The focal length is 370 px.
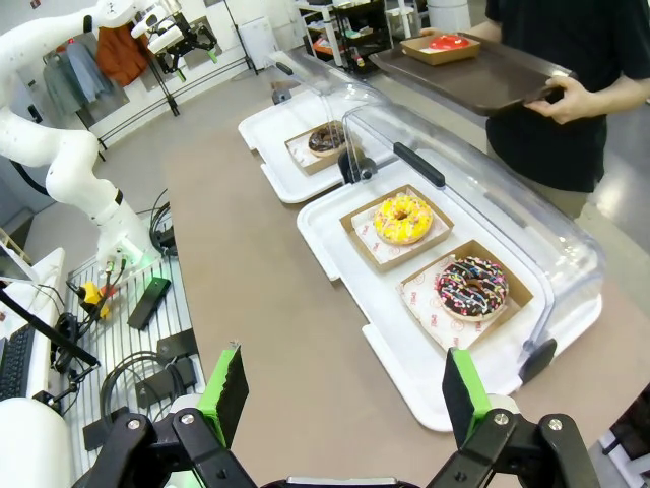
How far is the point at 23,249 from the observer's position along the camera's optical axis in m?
2.794

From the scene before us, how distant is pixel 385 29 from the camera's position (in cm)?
284.4

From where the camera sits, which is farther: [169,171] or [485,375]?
[169,171]

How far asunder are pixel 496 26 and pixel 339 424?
0.806m

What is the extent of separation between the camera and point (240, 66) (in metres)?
3.795

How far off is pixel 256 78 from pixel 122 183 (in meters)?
1.747

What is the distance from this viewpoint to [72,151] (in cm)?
72.4

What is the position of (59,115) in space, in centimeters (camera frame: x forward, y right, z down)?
(306.6, -289.4, -147.5)

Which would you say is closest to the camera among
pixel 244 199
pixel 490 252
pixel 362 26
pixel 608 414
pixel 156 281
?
pixel 608 414

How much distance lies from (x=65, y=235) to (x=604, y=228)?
378.4 cm

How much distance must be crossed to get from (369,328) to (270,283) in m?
0.204

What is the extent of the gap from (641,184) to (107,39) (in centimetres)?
457.6

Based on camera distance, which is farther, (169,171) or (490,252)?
(169,171)

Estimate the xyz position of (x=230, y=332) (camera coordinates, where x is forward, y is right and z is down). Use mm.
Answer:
(564, -153, 129)

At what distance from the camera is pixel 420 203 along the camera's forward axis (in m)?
0.582

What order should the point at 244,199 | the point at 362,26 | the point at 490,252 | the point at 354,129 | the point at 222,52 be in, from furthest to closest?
1. the point at 222,52
2. the point at 362,26
3. the point at 244,199
4. the point at 354,129
5. the point at 490,252

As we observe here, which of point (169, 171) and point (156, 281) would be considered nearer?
point (156, 281)

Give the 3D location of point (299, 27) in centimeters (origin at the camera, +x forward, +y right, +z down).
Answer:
(370.7, -31.6, -257.0)

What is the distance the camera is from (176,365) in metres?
0.702

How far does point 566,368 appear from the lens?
38.5 cm

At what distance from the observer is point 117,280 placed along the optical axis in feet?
2.974

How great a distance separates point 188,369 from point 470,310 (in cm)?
55.6

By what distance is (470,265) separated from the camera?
47.4cm
